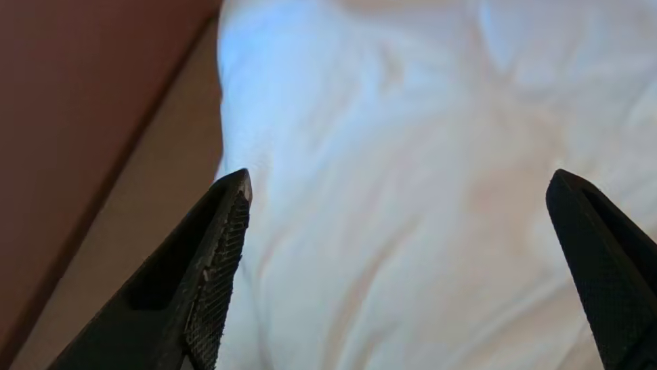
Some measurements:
Q1. From the camera, how far is the surface at (33, 251) (mm)? Return JSON.
A1. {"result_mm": 1160}

Q2. Along the viewing direction, how far away is the surface at (36, 276) (mm)? Return JSON.
A2. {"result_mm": 1161}

Q3. Give the depth of the surface at (80, 258) relative to the camera. [mm] Return JSON.
A3. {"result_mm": 1224}

Q4. Tell me the distance between the surface at (37, 351) and the surface at (33, 251). [mm] Return JSON.
A4. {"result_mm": 251}

